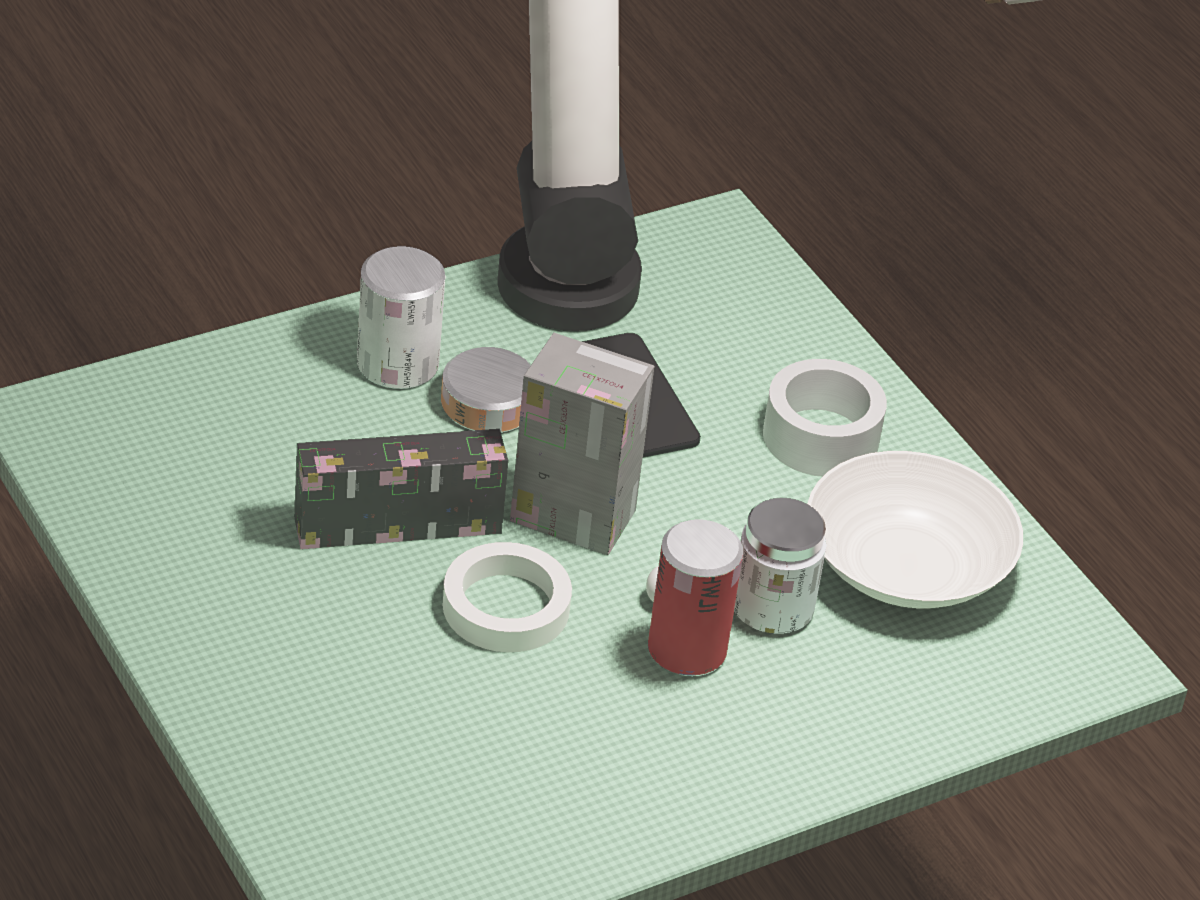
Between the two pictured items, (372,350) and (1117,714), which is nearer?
(1117,714)

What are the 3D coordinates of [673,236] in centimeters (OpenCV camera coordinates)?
(7.0, -20.3, 314.0)

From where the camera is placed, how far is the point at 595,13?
2820 millimetres

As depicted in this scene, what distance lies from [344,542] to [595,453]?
229 millimetres

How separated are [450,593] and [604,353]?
23.7cm

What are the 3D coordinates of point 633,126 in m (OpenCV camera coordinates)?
(0.045, -0.434, 4.423)

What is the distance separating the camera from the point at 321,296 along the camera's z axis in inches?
161.38

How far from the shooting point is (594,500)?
9.083 feet

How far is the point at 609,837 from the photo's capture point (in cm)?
256.6

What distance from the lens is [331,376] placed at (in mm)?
2945

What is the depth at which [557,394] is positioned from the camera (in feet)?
8.896

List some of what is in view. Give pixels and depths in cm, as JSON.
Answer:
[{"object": "box", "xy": [400, 488], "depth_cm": 275.1}]

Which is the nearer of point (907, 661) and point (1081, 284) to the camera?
point (907, 661)

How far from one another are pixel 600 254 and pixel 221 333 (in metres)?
0.350

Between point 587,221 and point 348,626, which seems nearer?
point 348,626

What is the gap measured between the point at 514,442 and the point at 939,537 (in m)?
0.381

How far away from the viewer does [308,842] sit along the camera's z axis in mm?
2535

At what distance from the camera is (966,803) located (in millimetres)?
3555
